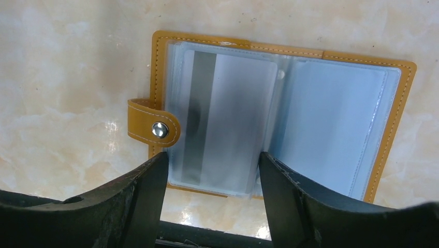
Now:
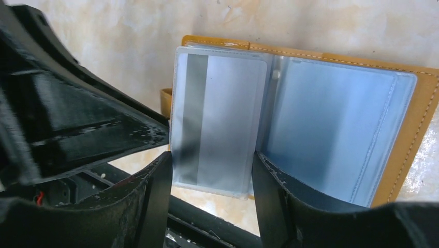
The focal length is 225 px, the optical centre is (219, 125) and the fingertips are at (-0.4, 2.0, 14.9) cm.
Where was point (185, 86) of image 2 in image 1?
[191, 84]
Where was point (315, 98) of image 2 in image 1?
[318, 97]
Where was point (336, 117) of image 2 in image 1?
[337, 115]
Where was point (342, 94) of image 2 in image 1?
[342, 91]
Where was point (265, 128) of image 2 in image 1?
[271, 128]
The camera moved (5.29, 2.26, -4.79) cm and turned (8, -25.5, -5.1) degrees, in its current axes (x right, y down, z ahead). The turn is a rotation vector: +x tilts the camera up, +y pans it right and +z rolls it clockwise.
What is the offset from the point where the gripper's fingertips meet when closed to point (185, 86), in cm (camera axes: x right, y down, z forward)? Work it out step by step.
Match in image 1: (191, 84)
Lens distortion: small
Corrected for the turn = (191, 84) rotated by (-8, 25.5, 5.1) degrees = (296, 117)
Disparity in x = 296 − 185 = 111 px
Pixels from centre = 296 − 219 = 77 px
Depth = (focal length × move right − pixels from centre × move ahead) / disparity = (225 × 5.29 − 77 × (-4.79)) / 111 = (1190.25 − (-368.83)) / 111 = 1559.08 / 111 = 14.0 cm
Right of the camera = (x − centre x) × depth / focal length = (185 − 219) × 14.0 / 225 = -2.1 cm
Down from the camera = (y − centre y) × depth / focal length = (86 − 125) × 14.0 / 225 = -2.4 cm
From the fingertips = (right, down, depth) − fingertips = (-2.1, -2.4, 14.0) − (-0.4, 2.0, 14.9) = (-1.7, -4.4, -0.9) cm
Between the fingers? no
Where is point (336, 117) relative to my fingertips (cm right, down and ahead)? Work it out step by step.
Match in image 1: (337, 115)
Lens distortion: small
Corrected for the turn = (337, 115) rotated by (-8, 25.5, 5.1) degrees = (521, 172)
Disparity in x = 521 − 336 = 185 px
Pixels from centre = 521 − 219 = 302 px
Depth = (focal length × move right − pixels from centre × move ahead) / disparity = (225 × 5.29 − 302 × (-4.79)) / 185 = (1190.25 − (-1446.58)) / 185 = 2636.83 / 185 = 14.3 cm
Right of the camera = (x − centre x) × depth / focal length = (336 − 219) × 14.3 / 225 = 7.4 cm
Down from the camera = (y − centre y) × depth / focal length = (117 − 125) × 14.3 / 225 = -0.5 cm
From the fingertips = (right, down, depth) − fingertips = (7.4, -0.5, 14.3) − (-0.4, 2.0, 14.9) = (7.8, -2.5, -0.6) cm
Between the fingers? no
